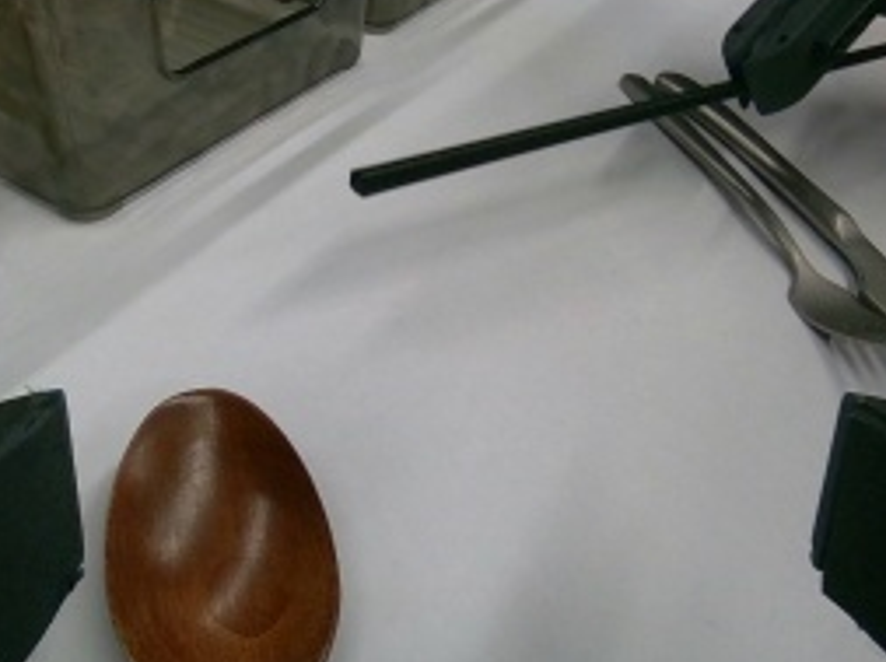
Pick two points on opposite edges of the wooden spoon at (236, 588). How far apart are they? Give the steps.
Real size ≈ 4.1 cm
Edges: (106, 588), (337, 588)
Size in pixels = 337 − 106 = 231 px
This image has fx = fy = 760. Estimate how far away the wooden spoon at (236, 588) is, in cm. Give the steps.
Distance from the camera = focal length × real size ÷ size in pixels = 760 × 4.1 ÷ 231 = 13.5 cm
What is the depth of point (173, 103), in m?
0.225
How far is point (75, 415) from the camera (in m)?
0.175
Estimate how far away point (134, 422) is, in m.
0.176
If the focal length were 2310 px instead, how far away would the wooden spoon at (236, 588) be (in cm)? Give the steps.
Distance from the camera = focal length × real size ÷ size in pixels = 2310 × 4.1 ÷ 231 = 41.0 cm
